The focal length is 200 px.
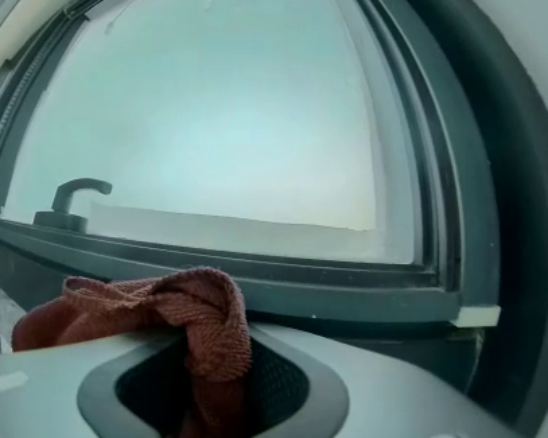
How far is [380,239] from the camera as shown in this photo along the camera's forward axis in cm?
17.8

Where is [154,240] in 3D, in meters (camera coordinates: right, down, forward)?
(-0.126, 0.023, 0.191)

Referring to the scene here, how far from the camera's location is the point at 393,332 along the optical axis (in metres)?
0.098

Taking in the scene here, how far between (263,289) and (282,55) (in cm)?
28.3

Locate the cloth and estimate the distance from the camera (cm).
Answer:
[194, 330], 7.2 cm

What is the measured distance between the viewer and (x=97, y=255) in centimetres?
11.0

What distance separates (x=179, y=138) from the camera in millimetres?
215

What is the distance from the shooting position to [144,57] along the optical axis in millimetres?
261

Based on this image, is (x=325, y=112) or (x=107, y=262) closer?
(x=107, y=262)

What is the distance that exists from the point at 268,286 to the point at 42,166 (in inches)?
19.54

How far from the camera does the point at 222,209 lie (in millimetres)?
195

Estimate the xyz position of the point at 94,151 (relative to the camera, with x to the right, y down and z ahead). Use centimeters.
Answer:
(-26.6, -10.8, 22.4)

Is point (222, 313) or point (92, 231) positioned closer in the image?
point (222, 313)

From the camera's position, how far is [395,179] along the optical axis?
0.565 ft

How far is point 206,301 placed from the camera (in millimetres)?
77

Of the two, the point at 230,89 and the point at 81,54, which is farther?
the point at 81,54

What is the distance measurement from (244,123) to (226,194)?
8.5 cm

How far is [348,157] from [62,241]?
295mm
